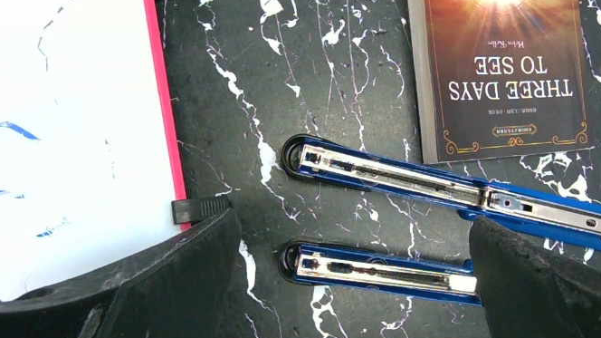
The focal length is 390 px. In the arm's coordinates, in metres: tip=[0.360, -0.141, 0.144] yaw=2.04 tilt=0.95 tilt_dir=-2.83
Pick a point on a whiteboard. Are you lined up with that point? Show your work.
Whiteboard: pixel (81, 181)
Where the gripper would land if lowered vertically: (313, 209)
Offset right in the picture ≈ -0.118 m
Offset up in the picture ≈ 0.015 m
Picture right, in the arm's axes = (cos(yaw), sin(yaw)) = (cos(2.04), sin(2.04)) = (-0.452, 0.892)
Picture up, in the arm's axes = (-sin(yaw), cos(yaw)) = (-0.892, -0.452)
Move = offset right × picture right + offset up × picture up = -0.118 × (-0.452, 0.892) + 0.015 × (-0.892, -0.452) = (0.040, -0.112) m
Goal = tip + move = (0.360, -0.141) + (0.040, -0.112) = (0.400, -0.253) m
Length of the move = √(0.040² + (-0.112)²) = 0.119 m
Lined up (within 0.02 m)? 0.119 ≥ 0.02, so no
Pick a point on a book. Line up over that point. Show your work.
Book: pixel (491, 0)
Where the gripper would land if lowered vertically: (313, 209)
Offset right in the picture ≈ 0.130 m
Offset up in the picture ≈ 0.156 m
Picture right, in the arm's axes = (cos(yaw), sin(yaw)) = (cos(2.04), sin(2.04)) = (-0.452, 0.892)
Picture up, in the arm's axes = (-sin(yaw), cos(yaw)) = (-0.892, -0.452)
Move = offset right × picture right + offset up × picture up = 0.130 × (-0.452, 0.892) + 0.156 × (-0.892, -0.452) = (-0.198, 0.045) m
Goal = tip + move = (0.360, -0.141) + (-0.198, 0.045) = (0.162, -0.096) m
Length of the move = √((-0.198)² + 0.045²) = 0.203 m
Already lined up (within 0.02 m)? 0.203 ≥ 0.02, so no
